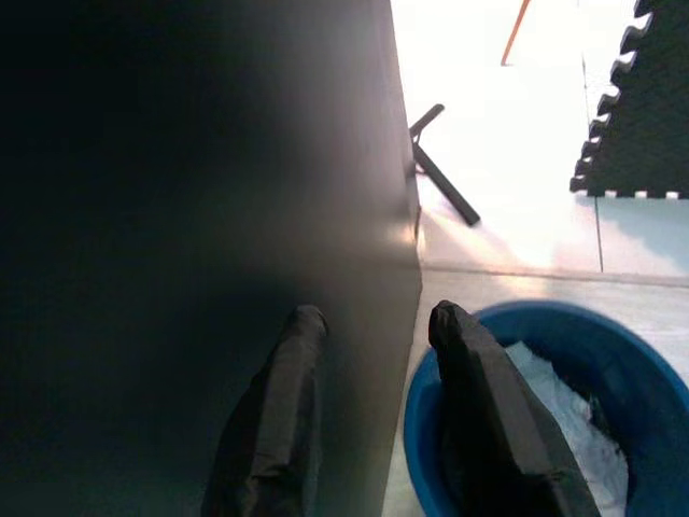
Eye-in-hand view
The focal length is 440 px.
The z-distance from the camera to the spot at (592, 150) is 0.73 m.
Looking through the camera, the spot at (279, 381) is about 0.07 m away.
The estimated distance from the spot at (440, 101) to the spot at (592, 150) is 0.40 m.
